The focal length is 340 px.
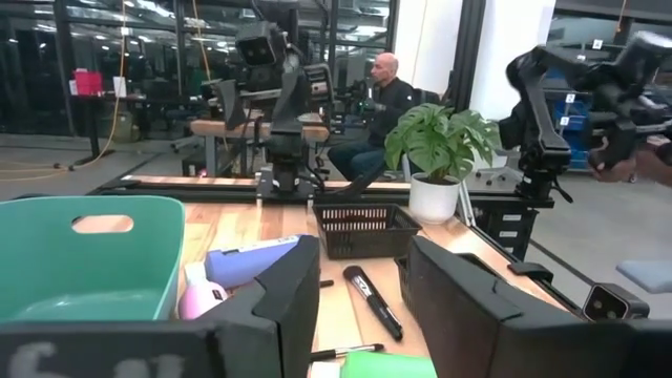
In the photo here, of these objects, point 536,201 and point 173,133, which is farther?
point 173,133

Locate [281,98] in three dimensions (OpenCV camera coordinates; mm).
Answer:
(-70, -117, 425)

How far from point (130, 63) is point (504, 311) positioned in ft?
15.196

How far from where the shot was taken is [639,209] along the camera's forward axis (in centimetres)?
342.6

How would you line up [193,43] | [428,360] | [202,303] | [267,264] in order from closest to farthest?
1. [428,360]
2. [202,303]
3. [267,264]
4. [193,43]

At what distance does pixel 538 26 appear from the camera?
12.760 feet

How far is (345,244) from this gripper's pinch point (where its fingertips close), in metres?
0.392

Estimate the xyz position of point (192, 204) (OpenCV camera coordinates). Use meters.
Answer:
(-0.302, 0.025, 0.704)

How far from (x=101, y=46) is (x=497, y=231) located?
177.87 inches

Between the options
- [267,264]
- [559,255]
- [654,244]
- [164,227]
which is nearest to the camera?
[164,227]

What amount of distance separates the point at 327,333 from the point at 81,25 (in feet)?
15.607

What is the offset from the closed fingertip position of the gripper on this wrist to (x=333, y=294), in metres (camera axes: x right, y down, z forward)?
(-0.016, 0.111, 0.322)

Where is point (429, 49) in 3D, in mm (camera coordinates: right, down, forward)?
(1047, -1626, 3871)

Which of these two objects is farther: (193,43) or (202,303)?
(193,43)

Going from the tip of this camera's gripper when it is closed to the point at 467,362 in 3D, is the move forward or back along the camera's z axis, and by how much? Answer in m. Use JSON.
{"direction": "back", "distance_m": 0.040}

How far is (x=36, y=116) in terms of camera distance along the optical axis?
399.6cm

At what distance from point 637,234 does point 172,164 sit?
446.9 centimetres

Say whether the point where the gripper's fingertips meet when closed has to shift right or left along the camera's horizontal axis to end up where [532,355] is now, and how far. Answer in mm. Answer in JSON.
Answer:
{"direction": "right", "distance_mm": 19}

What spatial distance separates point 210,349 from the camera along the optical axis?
0.035 m

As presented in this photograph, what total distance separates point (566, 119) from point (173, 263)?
4.997m

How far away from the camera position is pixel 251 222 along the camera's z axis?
63.3 centimetres

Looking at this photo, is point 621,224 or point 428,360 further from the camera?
point 621,224

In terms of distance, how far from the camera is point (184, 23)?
12.186 feet

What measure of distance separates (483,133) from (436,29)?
378.4 cm

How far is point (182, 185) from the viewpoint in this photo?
76.6cm

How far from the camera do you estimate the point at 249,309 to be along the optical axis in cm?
6.1

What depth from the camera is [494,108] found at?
13.566 ft
